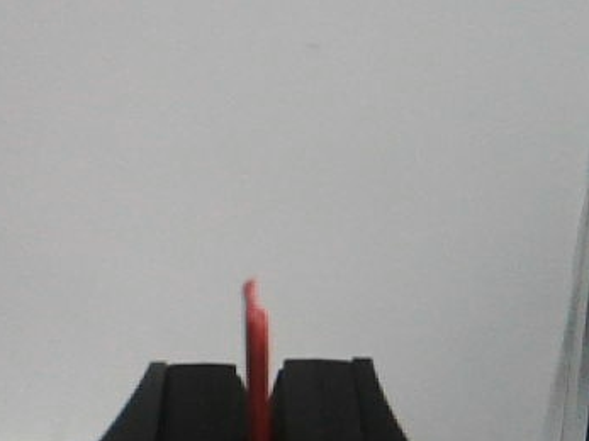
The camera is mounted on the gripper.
In this picture, how far from the camera is the spot at pixel (550, 350)? Reply in plain English. Answer: That's 104.7 centimetres.
How far does the camera sit from the spot at pixel (302, 250)? Reply in plain English. Answer: 88.4 centimetres from the camera.
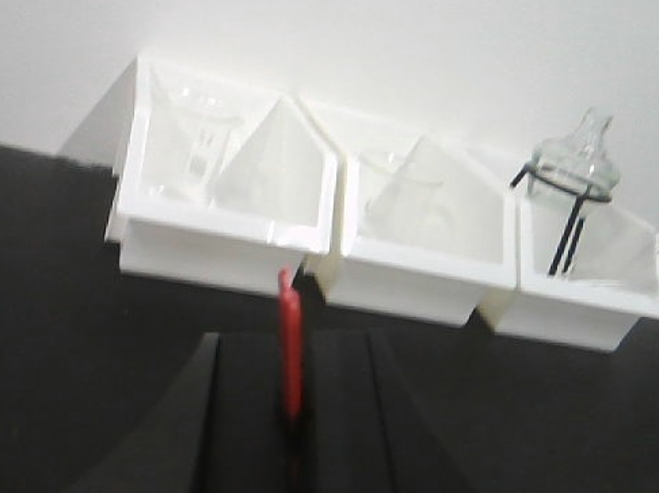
In this picture, how far from the camera is the spot at pixel (425, 31)? Reply in plain English. Answer: That's 66.7 centimetres.
How far does the camera sit from the spot at pixel (288, 331)? Reply in plain English. Answer: 10.2 centimetres from the camera.
